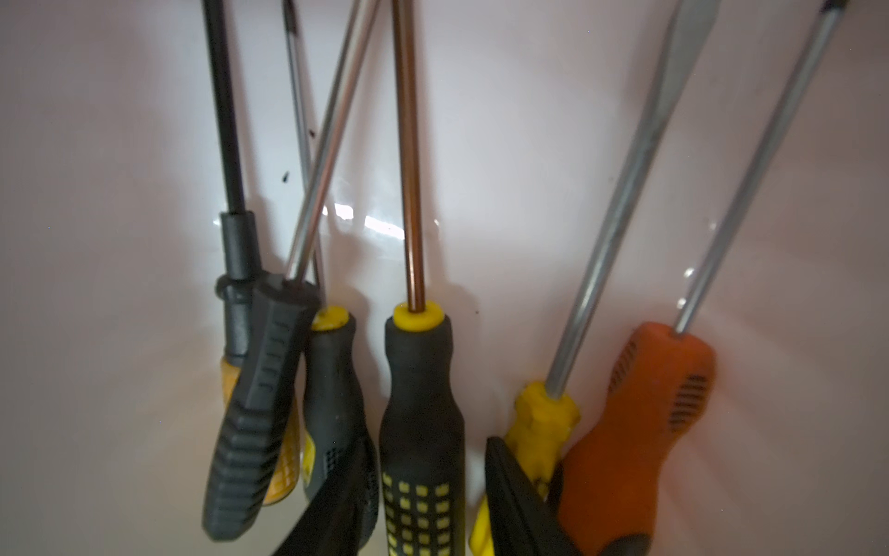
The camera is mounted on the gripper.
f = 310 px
L/R offset to the black-and-yellow screwdriver located at (331, 435) from the tips? I need it in centimetres. Reply in plain English. 2.9 cm left, roughly.
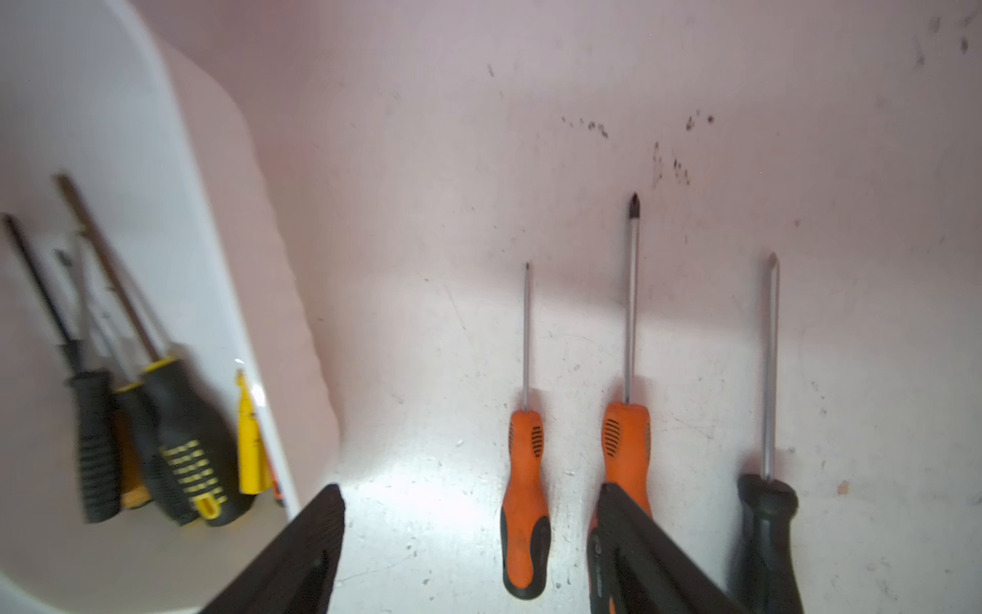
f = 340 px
L/R offset to the black-and-yellow screwdriver located at (196, 440) from the tips? I need it in centimetres. Reply in plain English. 15.6 cm left, roughly.
